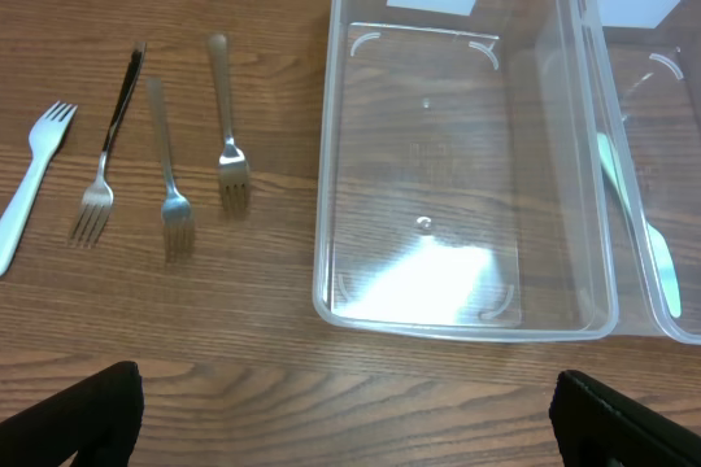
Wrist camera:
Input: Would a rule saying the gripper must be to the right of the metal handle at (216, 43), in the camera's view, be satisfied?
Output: yes
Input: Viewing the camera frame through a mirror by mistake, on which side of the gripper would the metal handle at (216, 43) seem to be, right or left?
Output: right
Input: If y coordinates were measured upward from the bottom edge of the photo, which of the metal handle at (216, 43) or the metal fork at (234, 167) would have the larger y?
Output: the metal handle
